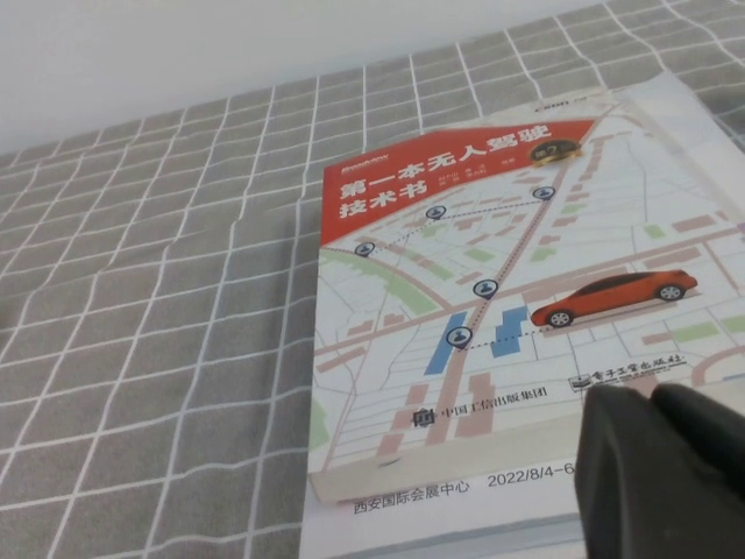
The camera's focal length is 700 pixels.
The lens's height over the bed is 240 millimetres.
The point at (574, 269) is 61 millimetres above the bed.
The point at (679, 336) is 61 millimetres above the bed.
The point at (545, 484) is 42 millimetres above the bed.
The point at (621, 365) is 60 millimetres above the bed.
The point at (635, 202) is 62 millimetres above the bed.
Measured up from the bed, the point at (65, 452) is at 0 millimetres.
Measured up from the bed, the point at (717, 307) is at 62 millimetres.
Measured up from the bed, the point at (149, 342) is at 0 millimetres.
